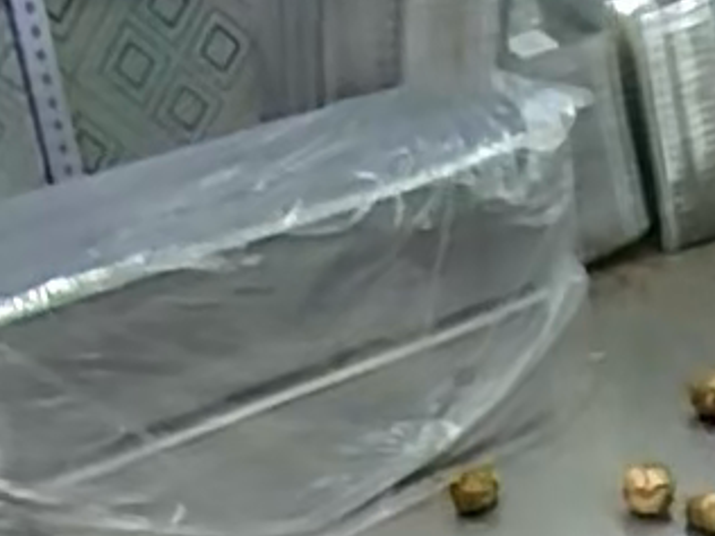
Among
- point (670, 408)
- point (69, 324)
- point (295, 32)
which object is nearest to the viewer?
point (69, 324)

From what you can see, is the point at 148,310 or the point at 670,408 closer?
the point at 148,310

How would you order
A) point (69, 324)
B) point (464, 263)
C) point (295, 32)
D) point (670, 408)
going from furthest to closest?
1. point (295, 32)
2. point (670, 408)
3. point (464, 263)
4. point (69, 324)

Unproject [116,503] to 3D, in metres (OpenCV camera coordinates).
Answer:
(-0.157, 0.153, 0.916)

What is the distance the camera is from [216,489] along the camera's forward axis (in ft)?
3.142

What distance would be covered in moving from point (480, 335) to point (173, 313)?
0.251m

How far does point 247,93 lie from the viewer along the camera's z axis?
146.0 centimetres

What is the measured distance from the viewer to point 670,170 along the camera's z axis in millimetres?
1312

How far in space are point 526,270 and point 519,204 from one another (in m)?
0.063

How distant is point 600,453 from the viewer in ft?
3.646

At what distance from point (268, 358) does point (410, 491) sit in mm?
167

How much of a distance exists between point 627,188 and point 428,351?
37.6 centimetres

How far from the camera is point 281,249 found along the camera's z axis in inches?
37.19

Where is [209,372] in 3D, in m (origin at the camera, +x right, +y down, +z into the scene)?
(-0.101, 0.071, 0.956)

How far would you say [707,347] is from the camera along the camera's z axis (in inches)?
46.34

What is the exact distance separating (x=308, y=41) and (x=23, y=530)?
65.5 centimetres

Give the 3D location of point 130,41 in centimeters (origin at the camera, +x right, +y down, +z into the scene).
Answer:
(-22.4, -22.3, 139.6)

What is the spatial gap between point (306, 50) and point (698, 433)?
0.574 meters

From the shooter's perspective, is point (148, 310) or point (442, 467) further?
point (442, 467)

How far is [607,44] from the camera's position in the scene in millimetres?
1218

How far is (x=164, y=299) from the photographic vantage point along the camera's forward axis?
0.907 meters

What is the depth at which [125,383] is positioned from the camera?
3.026ft

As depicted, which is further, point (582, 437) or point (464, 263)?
point (582, 437)
